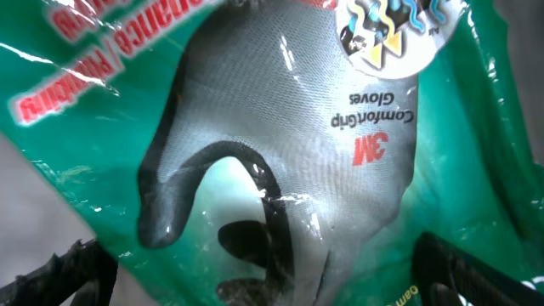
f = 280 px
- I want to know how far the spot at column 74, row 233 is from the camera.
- 9.6 cm
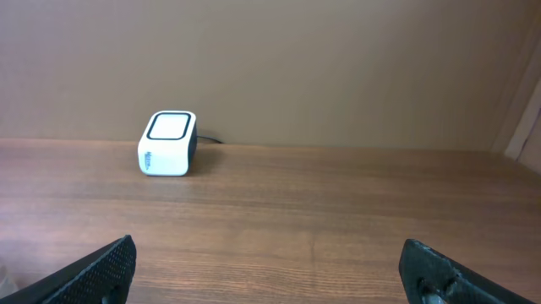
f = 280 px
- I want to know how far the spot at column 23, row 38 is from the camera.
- 55.8 cm
